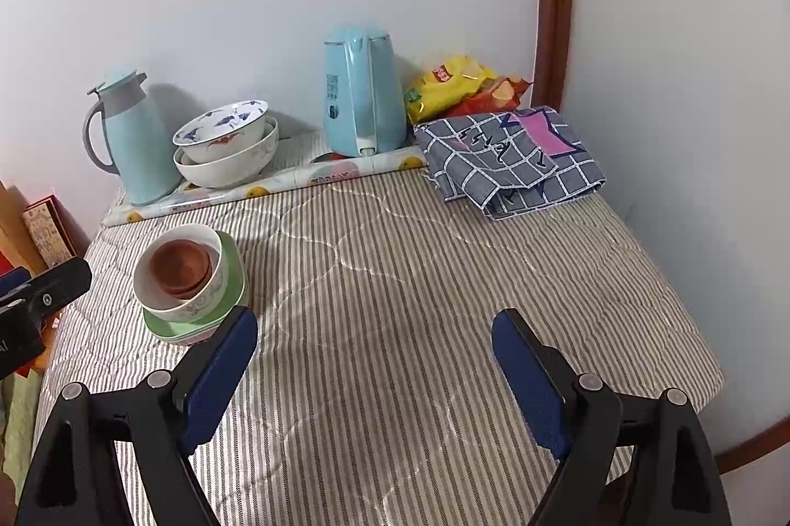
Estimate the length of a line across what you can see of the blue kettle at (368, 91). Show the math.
True size ≈ 12.4 cm
Edges: (325, 91), (402, 91)
Size in the image = 402 - 325 = 77 px
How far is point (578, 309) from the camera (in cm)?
32.5
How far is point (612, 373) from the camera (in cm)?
26.2
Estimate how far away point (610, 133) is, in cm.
52.7
